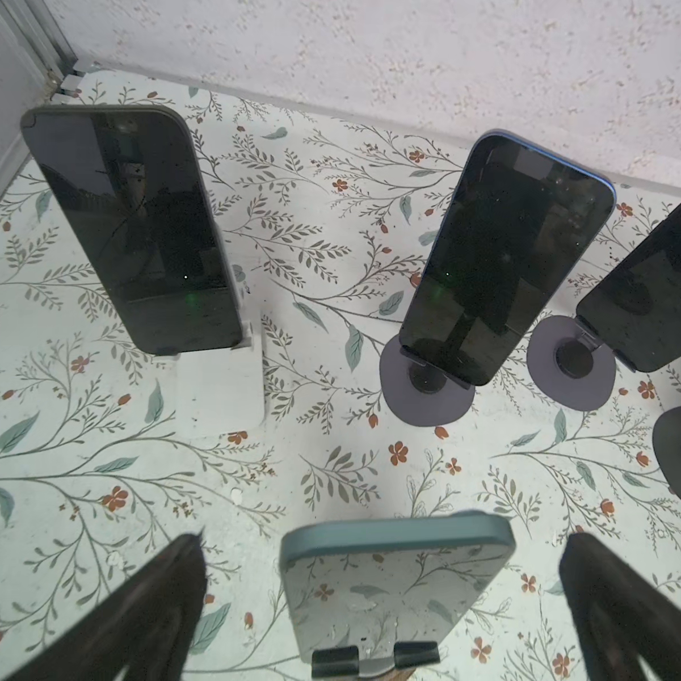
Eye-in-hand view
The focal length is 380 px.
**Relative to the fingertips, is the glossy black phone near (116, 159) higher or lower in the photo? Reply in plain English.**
The glossy black phone near (116, 159) is higher in the photo.

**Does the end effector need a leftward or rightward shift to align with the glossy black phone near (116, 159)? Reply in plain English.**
Relative to my fingers, the glossy black phone near (116, 159) is on my left.

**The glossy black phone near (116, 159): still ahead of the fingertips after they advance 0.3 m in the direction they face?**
no

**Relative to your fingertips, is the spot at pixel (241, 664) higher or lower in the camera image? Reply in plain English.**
The spot at pixel (241, 664) is lower in the camera image.

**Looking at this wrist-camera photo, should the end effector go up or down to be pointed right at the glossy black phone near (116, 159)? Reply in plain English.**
Seen from the hand camera, aiming at the glossy black phone near (116, 159) calls for a shift up.

